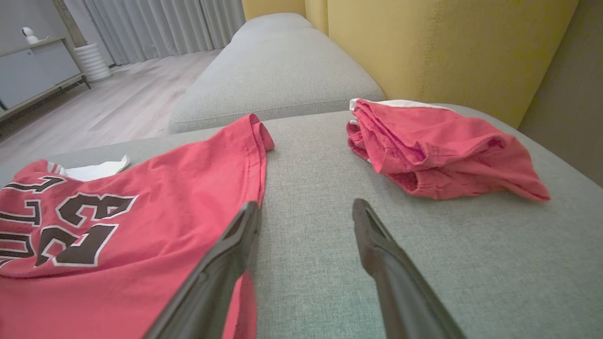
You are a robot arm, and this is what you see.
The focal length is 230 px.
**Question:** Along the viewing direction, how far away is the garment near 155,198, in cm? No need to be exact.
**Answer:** Around 23 cm.

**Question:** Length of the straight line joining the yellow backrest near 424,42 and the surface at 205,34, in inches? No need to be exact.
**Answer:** Around 139 in.

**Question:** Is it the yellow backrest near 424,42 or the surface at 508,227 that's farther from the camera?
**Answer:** The yellow backrest near 424,42.

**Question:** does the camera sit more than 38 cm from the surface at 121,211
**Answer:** No.

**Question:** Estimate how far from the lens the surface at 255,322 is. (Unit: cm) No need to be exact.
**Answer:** Around 14 cm.

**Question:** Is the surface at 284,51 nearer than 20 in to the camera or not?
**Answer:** No.

